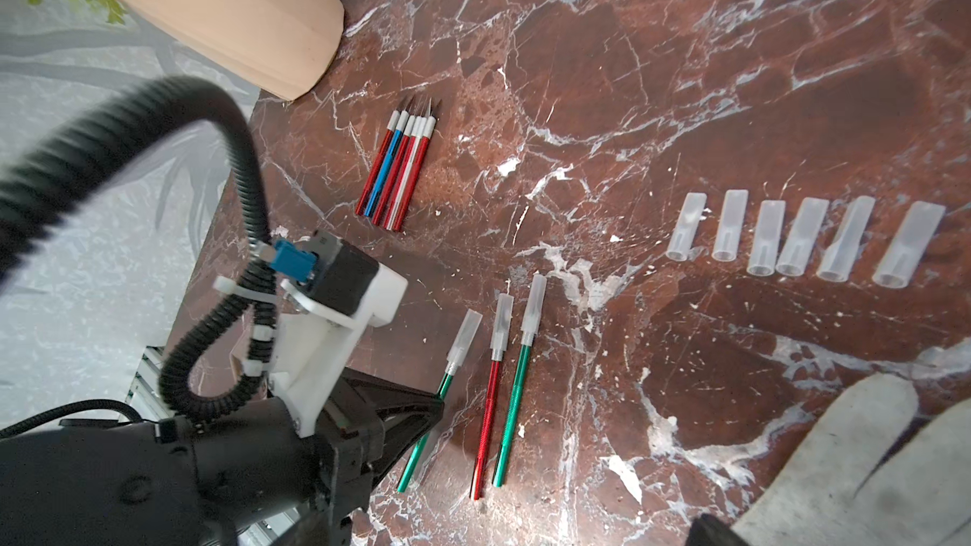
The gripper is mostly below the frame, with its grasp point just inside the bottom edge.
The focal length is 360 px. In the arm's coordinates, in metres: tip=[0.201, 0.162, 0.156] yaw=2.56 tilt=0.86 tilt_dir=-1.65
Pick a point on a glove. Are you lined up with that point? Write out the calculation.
Glove: at (874, 498)
Where the gripper would land, going straight down: (627, 471)
Error right in the image ≈ 0.109 m
Error up in the image ≈ -0.004 m
Image right, in the arm's axes = (cos(yaw), sin(yaw)) = (cos(2.56), sin(2.56)) = (-0.836, 0.549)
Image up, in the arm's axes = (-sin(yaw), cos(yaw)) = (-0.549, -0.836)
Move = error right × image right + error up × image up = 0.109 × (-0.836, 0.549) + (-0.004) × (-0.549, -0.836) = (-0.089, 0.063) m
New position = tip + move = (0.201, 0.162) + (-0.089, 0.063) = (0.112, 0.225) m
Distance to move = √((-0.089)² + 0.063²) = 0.109 m
Lined up (within 0.02 m)? 0.109 ≥ 0.02, so no
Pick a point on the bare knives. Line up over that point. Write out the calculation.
Bare knives: at (397, 168)
Where the gripper would land, going straight down: (627, 471)
Error right in the image ≈ -0.210 m
Error up in the image ≈ 0.266 m
Image right, in the arm's axes = (cos(yaw), sin(yaw)) = (cos(2.56), sin(2.56)) = (-0.836, 0.549)
Image up, in the arm's axes = (-sin(yaw), cos(yaw)) = (-0.549, -0.836)
Move = error right × image right + error up × image up = -0.210 × (-0.836, 0.549) + 0.266 × (-0.549, -0.836) = (0.030, -0.338) m
New position = tip + move = (0.201, 0.162) + (0.030, -0.338) = (0.231, -0.176) m
Distance to move = √(0.030² + (-0.338)²) = 0.339 m
Lined up before the move (within 0.02 m)? 0.339 ≥ 0.02, so no
